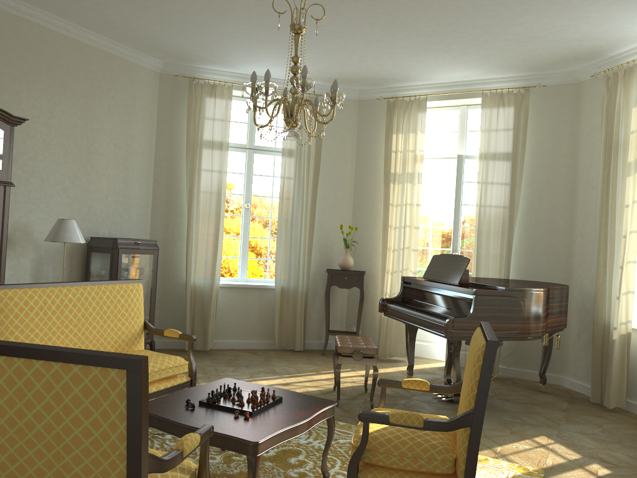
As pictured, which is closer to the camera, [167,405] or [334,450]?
[167,405]

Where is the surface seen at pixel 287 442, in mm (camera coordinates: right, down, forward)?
(-225, 1481, 4023)

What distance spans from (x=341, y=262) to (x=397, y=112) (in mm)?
2086

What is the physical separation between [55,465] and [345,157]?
629 centimetres

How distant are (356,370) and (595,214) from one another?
3175 mm

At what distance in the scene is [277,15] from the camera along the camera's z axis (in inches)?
207

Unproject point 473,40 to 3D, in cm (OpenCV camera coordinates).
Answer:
(156, -200, 558)

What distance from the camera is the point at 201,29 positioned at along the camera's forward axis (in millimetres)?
5720

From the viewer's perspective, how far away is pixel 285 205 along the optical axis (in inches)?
289

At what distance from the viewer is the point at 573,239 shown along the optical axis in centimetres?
630

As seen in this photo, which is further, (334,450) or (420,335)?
(420,335)

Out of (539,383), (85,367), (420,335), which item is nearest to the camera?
(85,367)

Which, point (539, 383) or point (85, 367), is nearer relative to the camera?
point (85, 367)

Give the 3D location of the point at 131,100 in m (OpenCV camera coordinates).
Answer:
(-2.24, -1.66, 6.62)

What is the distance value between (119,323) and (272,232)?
3.72 m

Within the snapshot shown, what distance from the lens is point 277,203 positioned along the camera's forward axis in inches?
305

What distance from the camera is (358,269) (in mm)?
7640

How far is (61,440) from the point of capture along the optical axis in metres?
1.80

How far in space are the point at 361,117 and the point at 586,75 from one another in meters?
2.83

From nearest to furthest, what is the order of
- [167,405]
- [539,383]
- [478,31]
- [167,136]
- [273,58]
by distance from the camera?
[167,405] < [478,31] < [539,383] < [273,58] < [167,136]

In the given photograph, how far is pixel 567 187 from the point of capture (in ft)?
21.0

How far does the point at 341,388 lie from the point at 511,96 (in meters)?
3.94

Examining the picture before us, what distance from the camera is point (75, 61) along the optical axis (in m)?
5.93
